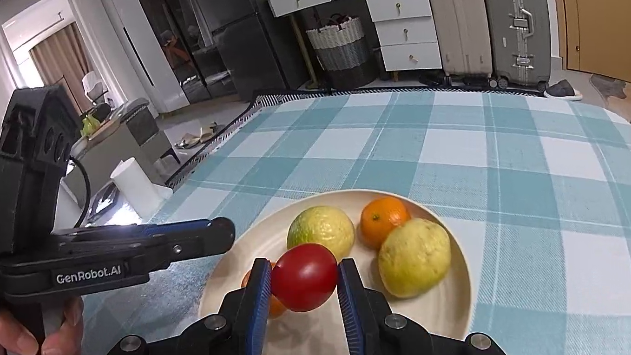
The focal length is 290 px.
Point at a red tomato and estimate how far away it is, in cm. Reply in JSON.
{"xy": [305, 276], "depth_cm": 11.2}
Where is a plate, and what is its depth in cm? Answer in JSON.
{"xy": [462, 286], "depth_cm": 15.2}
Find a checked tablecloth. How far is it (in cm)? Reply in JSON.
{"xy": [546, 174], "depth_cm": 20.6}
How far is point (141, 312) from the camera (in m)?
0.250
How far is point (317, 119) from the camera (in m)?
0.444
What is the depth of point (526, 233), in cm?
17.7
